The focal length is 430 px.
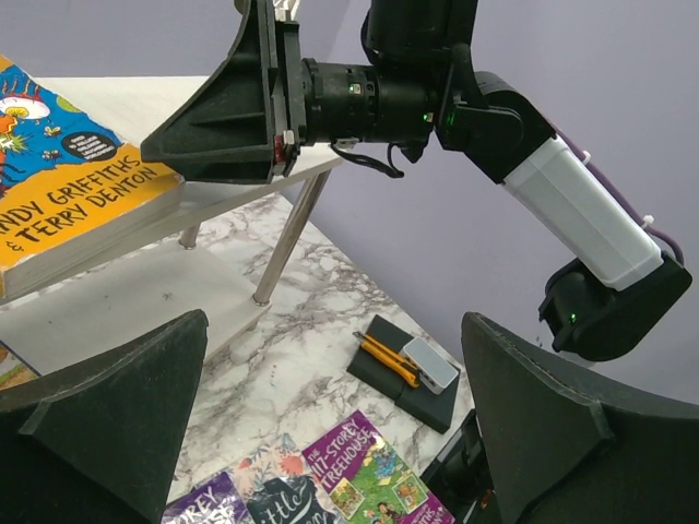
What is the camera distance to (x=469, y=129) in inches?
11.97

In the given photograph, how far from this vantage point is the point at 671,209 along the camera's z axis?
2.231ft

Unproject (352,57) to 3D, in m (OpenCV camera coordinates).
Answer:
(-0.002, -0.463, 0.938)

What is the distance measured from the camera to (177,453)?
0.405 ft

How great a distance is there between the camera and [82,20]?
0.592 metres

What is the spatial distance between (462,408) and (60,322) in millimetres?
666

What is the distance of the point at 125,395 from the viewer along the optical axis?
3.74 inches

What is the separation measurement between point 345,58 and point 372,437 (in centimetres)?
78.5

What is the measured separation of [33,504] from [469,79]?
12.23 inches

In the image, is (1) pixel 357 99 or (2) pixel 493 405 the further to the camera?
(1) pixel 357 99

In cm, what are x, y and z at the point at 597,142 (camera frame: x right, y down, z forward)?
(41.4, -21.1, 71.7)

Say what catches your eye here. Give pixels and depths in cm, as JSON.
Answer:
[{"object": "yellow cutter", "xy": [384, 358], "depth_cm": 76.4}]

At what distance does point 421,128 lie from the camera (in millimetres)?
318

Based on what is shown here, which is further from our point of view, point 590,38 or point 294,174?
point 590,38

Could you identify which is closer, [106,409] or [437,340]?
[106,409]

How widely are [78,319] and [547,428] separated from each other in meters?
0.583

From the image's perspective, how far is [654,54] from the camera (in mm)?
645

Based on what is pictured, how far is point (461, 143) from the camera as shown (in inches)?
12.27
